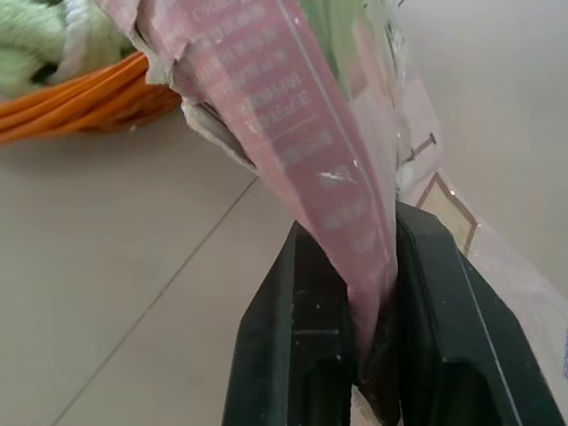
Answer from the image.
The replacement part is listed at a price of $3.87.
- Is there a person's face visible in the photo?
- No.
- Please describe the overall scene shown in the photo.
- A dark gripper is pinching a crumpled, printed plastic wrapper above a pale tiled floor. A coiled bundle of cord and a light green textured item lie in the upper left corner.
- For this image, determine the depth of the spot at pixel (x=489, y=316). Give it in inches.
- 2 inches
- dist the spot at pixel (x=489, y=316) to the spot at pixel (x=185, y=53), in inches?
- 2 inches
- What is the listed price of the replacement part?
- $3.87.
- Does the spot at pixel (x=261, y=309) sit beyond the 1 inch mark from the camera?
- yes
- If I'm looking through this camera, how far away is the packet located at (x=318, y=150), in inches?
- 2 inches
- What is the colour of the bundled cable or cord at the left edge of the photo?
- Orange.
